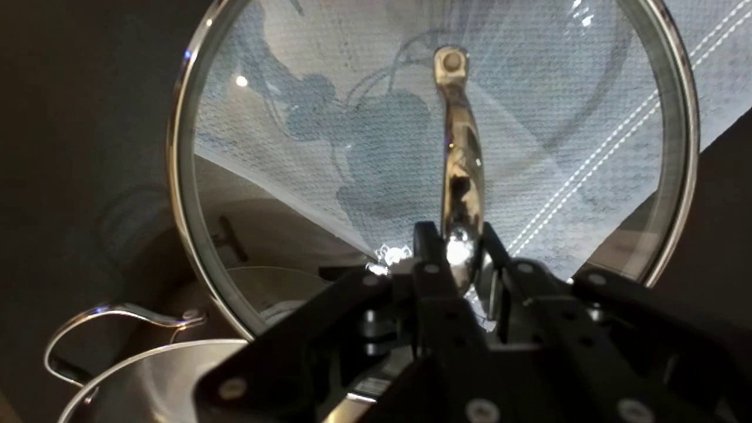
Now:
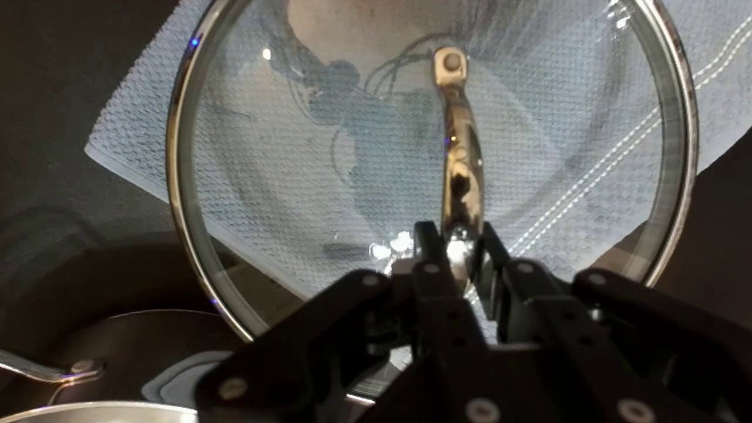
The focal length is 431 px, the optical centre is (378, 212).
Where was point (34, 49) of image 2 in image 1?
[116, 51]
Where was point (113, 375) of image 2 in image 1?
[214, 321]
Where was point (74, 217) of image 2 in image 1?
[165, 193]
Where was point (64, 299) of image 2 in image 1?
[165, 262]
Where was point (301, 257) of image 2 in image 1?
[359, 214]
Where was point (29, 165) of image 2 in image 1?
[125, 152]
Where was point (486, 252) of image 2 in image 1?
on the gripper
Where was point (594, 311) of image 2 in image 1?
on the gripper
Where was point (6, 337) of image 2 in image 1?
[125, 295]
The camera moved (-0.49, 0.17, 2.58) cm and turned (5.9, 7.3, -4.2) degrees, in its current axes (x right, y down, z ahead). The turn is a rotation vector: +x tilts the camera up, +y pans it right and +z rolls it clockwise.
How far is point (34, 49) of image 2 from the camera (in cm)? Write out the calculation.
Match in image 1: (116, 51)
Lens distortion: small
Without the rotation = (116, 51) rotated by (-5.9, -7.3, 4.2) degrees = (58, 67)
Shift in x = 58 - 34 = 24 px
Pixels from centre = 58 - 378 = -320 px
Depth = (focal length * move right - pixels from centre * move ahead) / shift = (431 * (-0.49) - (-320) * 2.58) / 24 = (-211.19 - (-825.6)) / 24 = 614.41 / 24 = 25.6 cm
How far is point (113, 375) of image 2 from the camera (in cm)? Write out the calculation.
Match in image 1: (214, 321)
Lens distortion: small
Without the rotation = (214, 321) rotated by (-5.9, -7.3, 4.2) degrees = (131, 362)
Shift in x = 131 - 113 = 18 px
Pixels from centre = 131 - 378 = -247 px
Depth = (focal length * move right - pixels from centre * move ahead) / shift = (431 * (-0.49) - (-247) * 2.58) / 18 = (-211.19 - (-637.26)) / 18 = 426.07 / 18 = 23.7 cm
